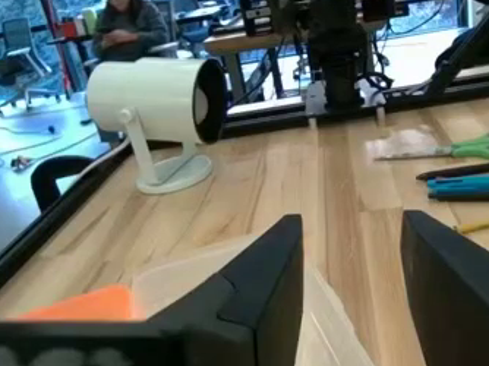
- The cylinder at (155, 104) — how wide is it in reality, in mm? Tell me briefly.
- The cylinder at (155, 104) is approximately 154 millimeters in width.
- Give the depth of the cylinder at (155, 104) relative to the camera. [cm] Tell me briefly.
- From the viewpoint of this photo, the cylinder at (155, 104) is 56.0 centimeters away.
